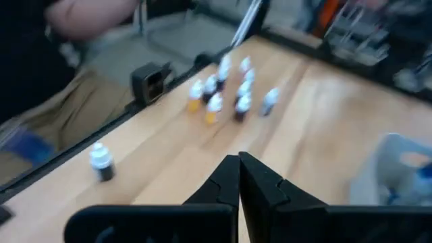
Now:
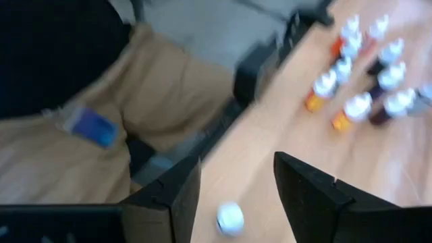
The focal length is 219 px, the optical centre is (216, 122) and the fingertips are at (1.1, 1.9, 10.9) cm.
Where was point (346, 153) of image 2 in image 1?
[211, 136]
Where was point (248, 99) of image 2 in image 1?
[141, 100]
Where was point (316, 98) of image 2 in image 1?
[192, 101]
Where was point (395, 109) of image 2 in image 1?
[242, 106]
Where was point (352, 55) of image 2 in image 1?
[222, 77]
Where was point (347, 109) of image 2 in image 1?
[209, 105]
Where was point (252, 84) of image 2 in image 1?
[140, 85]
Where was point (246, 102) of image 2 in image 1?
[144, 105]
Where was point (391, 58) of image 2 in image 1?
[246, 78]
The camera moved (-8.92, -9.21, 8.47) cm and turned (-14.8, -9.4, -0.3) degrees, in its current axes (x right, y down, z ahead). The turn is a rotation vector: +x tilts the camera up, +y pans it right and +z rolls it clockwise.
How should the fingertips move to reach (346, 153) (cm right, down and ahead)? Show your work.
Match in image 1: (211, 136)
Lens distortion: small
Without the rotation = (211, 136) rotated by (14.8, 9.4, 0.3) degrees = (248, 79)
Parallax in x = 248 - 346 = -98 px
Pixels from centre = 248 - 216 = 32 px
Depth = (focal length * move right - pixels from centre * move ahead) / parallax = (219 * (-8.92) - 32 * 8.47) / (-98) = (-1953.48 - 271.04) / (-98) = -2224.52 / (-98) = 22.7 cm
Right of the camera = (x - centre x) * depth / focal length = (346 - 216) * 22.7 / 219 = 13.5 cm
Down from the camera = (y - centre y) * depth / focal length = (153 - 122) * 22.7 / 219 = 3.2 cm
Offset = (right, down, depth) - fingertips = (13.5, 3.2, 22.7) - (1.1, 1.9, 10.9) = (12.4, 1.3, 11.8) cm
Between the fingers? no
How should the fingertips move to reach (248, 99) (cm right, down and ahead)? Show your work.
Match in image 1: (141, 100)
Lens distortion: small
Without the rotation = (141, 100) rotated by (14.8, 9.4, 0.3) degrees = (177, 42)
Parallax in x = 177 - 248 = -71 px
Pixels from centre = 177 - 216 = -39 px
Depth = (focal length * move right - pixels from centre * move ahead) / parallax = (219 * (-8.92) - (-39) * 8.47) / (-71) = (-1953.48 - (-330.33)) / (-71) = -1623.15 / (-71) = 22.9 cm
Right of the camera = (x - centre x) * depth / focal length = (248 - 216) * 22.9 / 219 = 3.3 cm
Down from the camera = (y - centre y) * depth / focal length = (99 - 122) * 22.9 / 219 = -2.4 cm
Offset = (right, down, depth) - fingertips = (3.3, -2.4, 22.9) - (1.1, 1.9, 10.9) = (2.2, -4.3, 12.0) cm
Between the fingers? no
